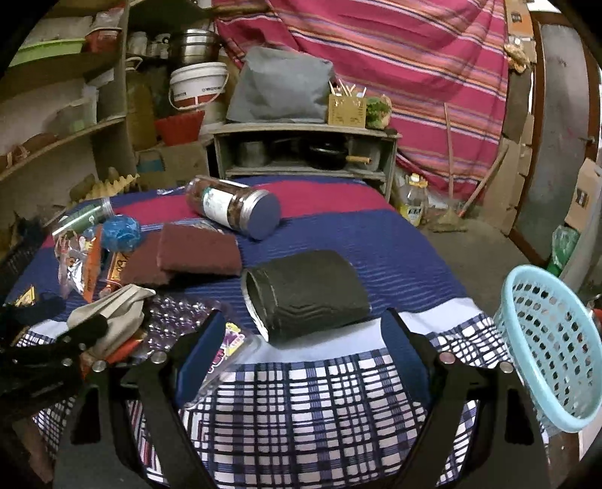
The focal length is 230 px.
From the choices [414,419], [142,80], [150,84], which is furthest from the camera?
[150,84]

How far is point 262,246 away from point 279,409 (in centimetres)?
17.8

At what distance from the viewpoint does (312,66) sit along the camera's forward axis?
721 millimetres

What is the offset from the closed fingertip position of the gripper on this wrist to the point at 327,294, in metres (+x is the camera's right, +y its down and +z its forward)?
(0.016, -0.005, 0.021)

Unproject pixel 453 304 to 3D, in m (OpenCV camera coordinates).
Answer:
(0.141, 0.053, 0.178)

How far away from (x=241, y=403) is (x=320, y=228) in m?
0.213

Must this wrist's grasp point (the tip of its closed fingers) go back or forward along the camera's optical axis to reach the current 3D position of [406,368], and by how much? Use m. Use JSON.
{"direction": "back", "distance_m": 0.058}

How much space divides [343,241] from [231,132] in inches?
31.31

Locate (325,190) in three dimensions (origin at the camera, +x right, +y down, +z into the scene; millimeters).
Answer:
(38, -90, 364)

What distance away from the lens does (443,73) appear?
873mm

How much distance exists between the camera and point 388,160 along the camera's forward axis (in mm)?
866

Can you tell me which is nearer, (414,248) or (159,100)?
(414,248)

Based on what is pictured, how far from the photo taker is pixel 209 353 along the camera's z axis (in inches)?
3.32

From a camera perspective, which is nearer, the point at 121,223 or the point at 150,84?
the point at 121,223

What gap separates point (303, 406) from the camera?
122mm

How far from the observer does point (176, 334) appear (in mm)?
153

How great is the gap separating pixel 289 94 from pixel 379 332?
0.933m

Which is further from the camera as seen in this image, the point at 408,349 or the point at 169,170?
the point at 169,170

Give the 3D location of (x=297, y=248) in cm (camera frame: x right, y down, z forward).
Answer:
(-0.5, 0.1, 25.5)

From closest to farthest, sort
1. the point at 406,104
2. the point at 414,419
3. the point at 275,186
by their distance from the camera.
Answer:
the point at 414,419 < the point at 275,186 < the point at 406,104

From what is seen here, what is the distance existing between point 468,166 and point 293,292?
1.645 meters

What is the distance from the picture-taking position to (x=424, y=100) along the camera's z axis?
1016 mm

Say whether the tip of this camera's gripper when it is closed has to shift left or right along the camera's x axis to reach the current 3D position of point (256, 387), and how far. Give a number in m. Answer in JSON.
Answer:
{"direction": "left", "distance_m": 0.032}

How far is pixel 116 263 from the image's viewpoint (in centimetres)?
20.0

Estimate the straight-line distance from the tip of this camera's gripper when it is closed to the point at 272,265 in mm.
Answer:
43

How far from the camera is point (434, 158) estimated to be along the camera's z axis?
1.193m
